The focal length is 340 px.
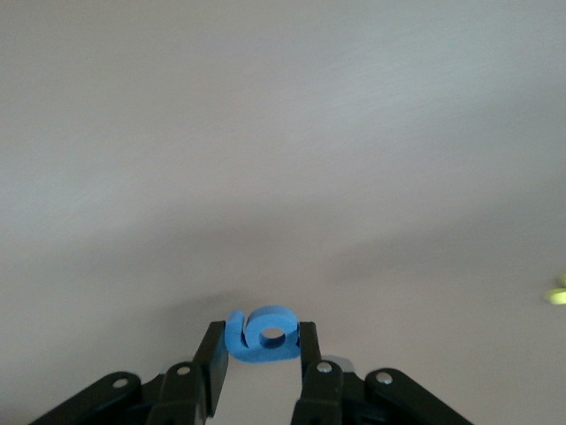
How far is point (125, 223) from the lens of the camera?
9.57 inches

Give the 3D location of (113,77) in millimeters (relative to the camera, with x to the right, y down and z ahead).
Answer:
(-115, -92, 228)

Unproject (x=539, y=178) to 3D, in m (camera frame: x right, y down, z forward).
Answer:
(0.178, -0.025, 0.237)

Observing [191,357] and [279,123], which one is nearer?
[279,123]

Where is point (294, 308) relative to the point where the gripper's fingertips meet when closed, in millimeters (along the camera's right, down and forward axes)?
(18, 10, 87)

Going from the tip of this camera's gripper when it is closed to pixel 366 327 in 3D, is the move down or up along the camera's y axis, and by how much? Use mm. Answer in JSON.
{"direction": "down", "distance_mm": 24}

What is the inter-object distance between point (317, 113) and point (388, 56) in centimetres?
6.0

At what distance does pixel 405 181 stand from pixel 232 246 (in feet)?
0.43

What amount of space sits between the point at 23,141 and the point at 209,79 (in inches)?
5.38

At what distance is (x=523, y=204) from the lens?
0.24 meters

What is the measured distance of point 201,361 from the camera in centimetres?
12.3

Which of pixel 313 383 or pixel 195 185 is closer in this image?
pixel 313 383

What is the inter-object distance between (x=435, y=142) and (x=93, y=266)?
0.850 ft

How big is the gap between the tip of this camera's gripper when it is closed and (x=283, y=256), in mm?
87

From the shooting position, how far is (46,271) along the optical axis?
0.817ft

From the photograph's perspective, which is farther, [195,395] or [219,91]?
[219,91]

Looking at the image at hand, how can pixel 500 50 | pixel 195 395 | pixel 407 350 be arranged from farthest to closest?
pixel 407 350 > pixel 500 50 > pixel 195 395

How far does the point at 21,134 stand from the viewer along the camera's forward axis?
23.4cm

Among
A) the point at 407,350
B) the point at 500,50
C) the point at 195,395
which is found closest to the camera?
the point at 195,395

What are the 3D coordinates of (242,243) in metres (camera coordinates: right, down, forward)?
(-0.030, 0.021, 0.244)

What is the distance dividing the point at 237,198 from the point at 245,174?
0.02m

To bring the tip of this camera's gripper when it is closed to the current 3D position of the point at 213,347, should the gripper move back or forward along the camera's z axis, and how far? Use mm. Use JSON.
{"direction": "back", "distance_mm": 30}

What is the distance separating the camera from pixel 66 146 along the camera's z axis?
235 mm

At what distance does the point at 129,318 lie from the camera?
25.4 centimetres

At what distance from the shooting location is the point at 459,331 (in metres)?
0.25

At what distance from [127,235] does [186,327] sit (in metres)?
0.08

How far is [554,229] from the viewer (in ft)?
0.80
